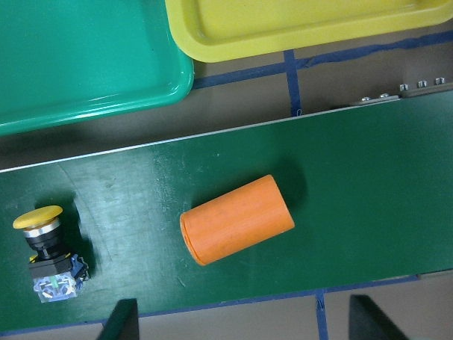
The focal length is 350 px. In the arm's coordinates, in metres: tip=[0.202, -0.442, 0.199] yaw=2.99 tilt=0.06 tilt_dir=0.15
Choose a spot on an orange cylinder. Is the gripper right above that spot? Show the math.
Orange cylinder: pixel (245, 217)
Going straight down, the gripper lands at: (239, 236)
Gap right in the image ≈ 0.005 m
Gap up in the image ≈ 0.015 m
Image right, in the arm's axes = (cos(yaw), sin(yaw)) = (cos(2.99), sin(2.99)) = (-0.989, 0.151)
Image up, in the arm's axes = (-sin(yaw), cos(yaw)) = (-0.151, -0.989)
Move = gap right * image right + gap up * image up = 0.005 * (-0.989, 0.151) + 0.015 * (-0.151, -0.989) = (-0.007, -0.014) m
New position = tip + move = (0.202, -0.442) + (-0.007, -0.014) = (0.195, -0.456) m
Length of the move = sqrt((-0.007)^2 + (-0.014)^2) = 0.016 m
Lined up (within 0.02 m)? 0.016 < 0.02, so yes
